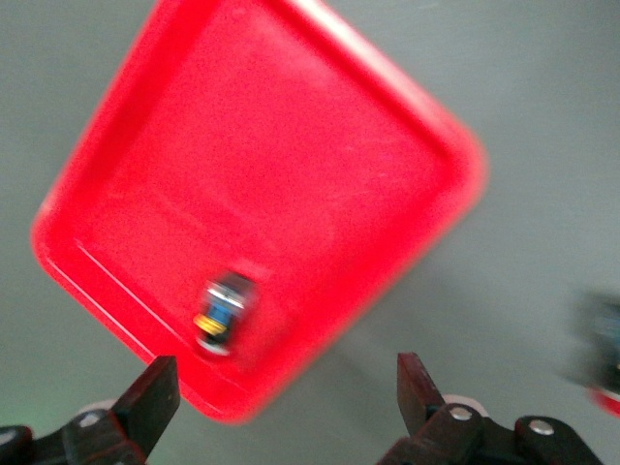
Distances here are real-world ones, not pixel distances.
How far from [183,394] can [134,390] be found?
0.255 metres

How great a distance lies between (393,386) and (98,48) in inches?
15.38

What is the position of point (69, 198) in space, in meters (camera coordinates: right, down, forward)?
(-0.216, -0.034, 0.330)

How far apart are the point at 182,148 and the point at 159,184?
40mm

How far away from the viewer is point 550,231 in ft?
0.907

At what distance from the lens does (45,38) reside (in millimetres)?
328

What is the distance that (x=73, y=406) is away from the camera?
16.68 inches

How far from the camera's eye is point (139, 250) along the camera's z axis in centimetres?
35.6

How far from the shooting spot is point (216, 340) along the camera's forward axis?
318 millimetres

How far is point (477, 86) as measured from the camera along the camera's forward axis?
0.265 meters

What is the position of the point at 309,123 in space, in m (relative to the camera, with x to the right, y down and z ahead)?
(-0.003, -0.089, 0.295)

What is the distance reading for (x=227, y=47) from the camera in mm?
295

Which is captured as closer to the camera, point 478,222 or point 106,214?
point 478,222

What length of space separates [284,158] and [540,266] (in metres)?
0.216

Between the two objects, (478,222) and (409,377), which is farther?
(478,222)

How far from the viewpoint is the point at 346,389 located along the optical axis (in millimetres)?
344

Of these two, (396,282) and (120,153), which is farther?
(120,153)

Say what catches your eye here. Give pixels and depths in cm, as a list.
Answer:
- red plastic tray [292, 174]: 30.7 cm
